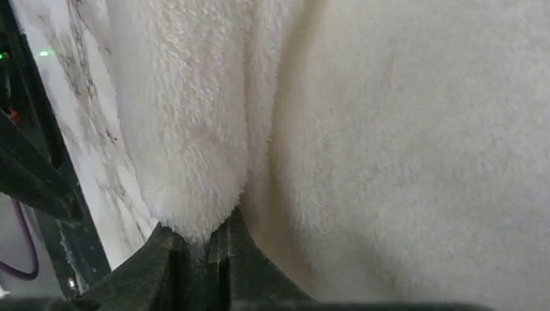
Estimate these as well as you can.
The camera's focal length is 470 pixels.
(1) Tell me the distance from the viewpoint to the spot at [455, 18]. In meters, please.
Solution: The camera is 0.11 m from the spot at [455, 18].
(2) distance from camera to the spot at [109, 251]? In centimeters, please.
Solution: The camera is 31 cm from the spot at [109, 251].
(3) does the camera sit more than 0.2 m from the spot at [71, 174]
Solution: Yes
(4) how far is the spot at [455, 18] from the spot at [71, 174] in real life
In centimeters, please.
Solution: The distance is about 30 cm.
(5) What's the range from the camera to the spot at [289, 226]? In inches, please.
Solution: The depth is 6 in.
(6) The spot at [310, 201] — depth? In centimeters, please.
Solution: Maybe 14 cm.
